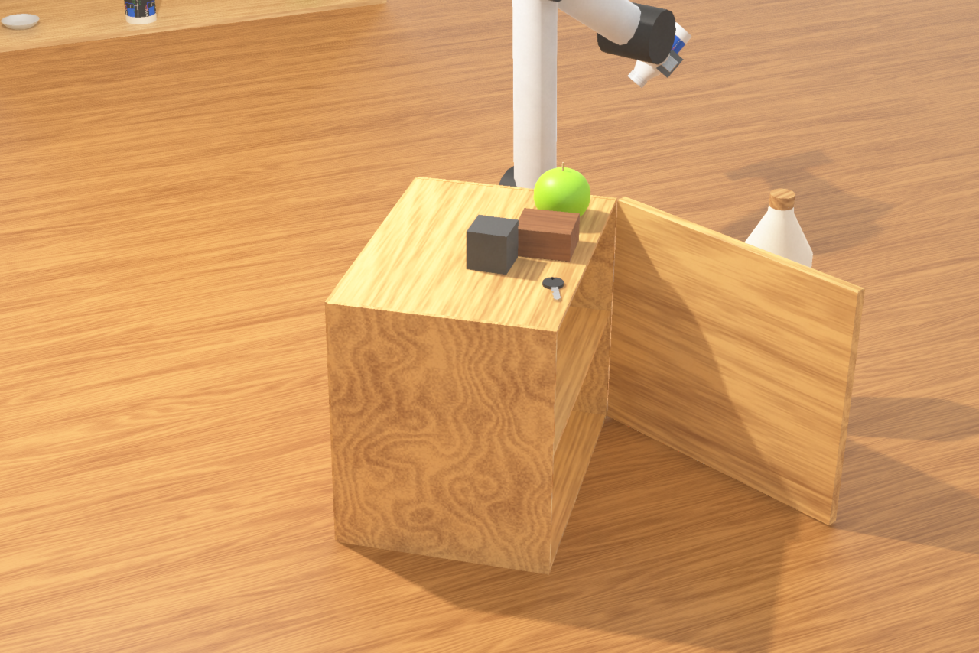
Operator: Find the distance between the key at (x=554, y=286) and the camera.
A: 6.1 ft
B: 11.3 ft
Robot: A: 6.1 ft
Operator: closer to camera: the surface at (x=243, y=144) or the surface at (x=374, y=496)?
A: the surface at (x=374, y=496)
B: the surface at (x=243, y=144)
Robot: A: the surface at (x=374, y=496)
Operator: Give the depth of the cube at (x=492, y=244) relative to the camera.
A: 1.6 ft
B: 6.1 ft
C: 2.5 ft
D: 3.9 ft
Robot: B: 6.1 ft
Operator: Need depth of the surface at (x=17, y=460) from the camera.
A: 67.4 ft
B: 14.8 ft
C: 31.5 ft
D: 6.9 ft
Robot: D: 6.9 ft
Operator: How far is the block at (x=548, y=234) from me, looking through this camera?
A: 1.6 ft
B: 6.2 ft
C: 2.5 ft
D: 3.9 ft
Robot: B: 6.2 ft
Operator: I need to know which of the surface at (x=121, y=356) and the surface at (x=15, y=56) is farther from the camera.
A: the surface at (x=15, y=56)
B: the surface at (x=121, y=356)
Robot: A: the surface at (x=15, y=56)
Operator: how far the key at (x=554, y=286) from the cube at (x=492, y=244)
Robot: 0.3 ft
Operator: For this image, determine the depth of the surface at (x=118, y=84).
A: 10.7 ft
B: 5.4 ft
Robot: A: 10.7 ft
